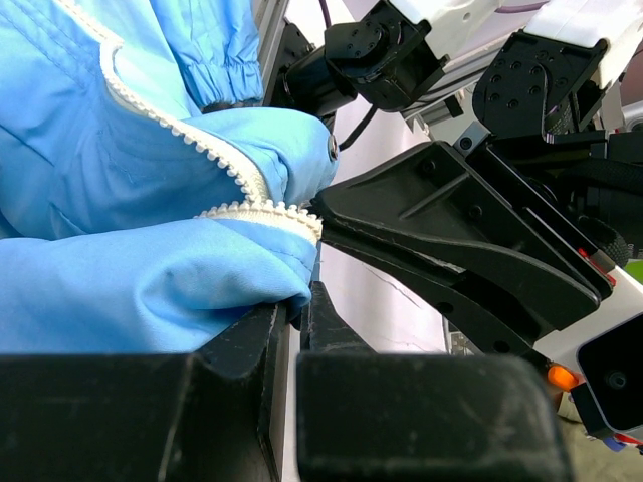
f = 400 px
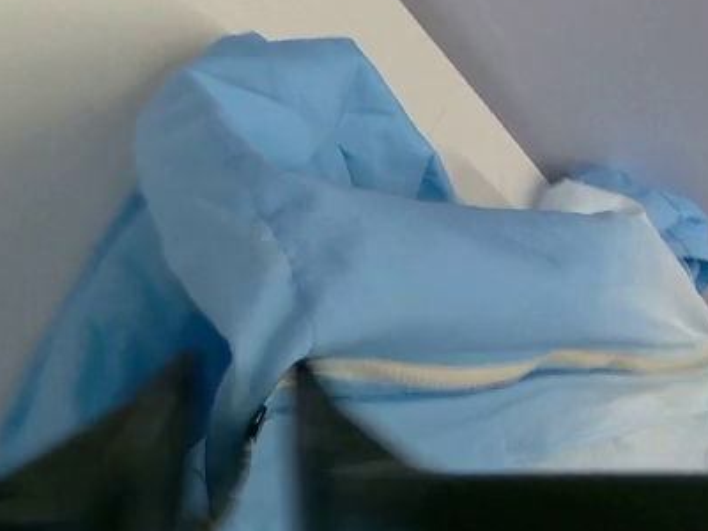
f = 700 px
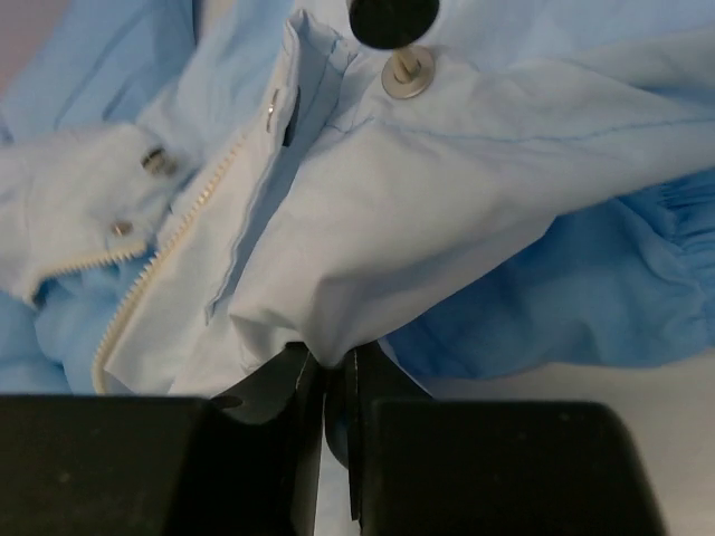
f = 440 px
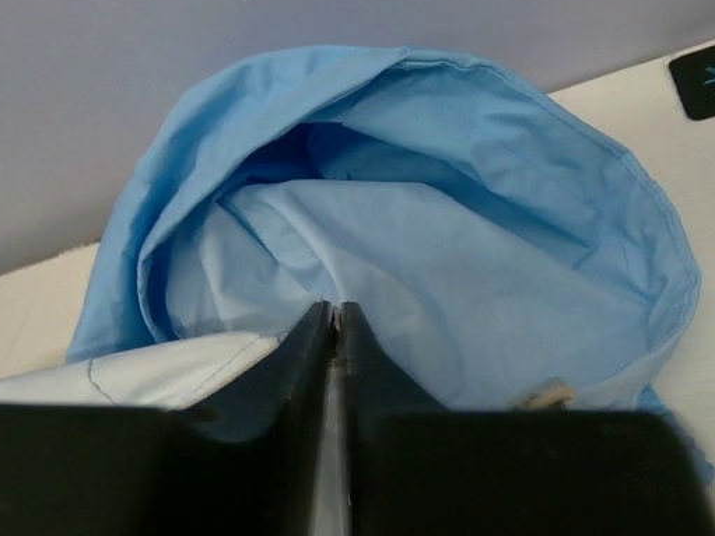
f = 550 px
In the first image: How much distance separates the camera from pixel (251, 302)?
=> roughly 4.4in
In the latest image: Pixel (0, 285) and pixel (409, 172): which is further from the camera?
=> pixel (0, 285)
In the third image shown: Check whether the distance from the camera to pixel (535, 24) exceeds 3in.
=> yes
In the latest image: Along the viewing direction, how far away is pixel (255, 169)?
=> roughly 7.8in
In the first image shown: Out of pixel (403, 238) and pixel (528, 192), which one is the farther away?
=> pixel (528, 192)
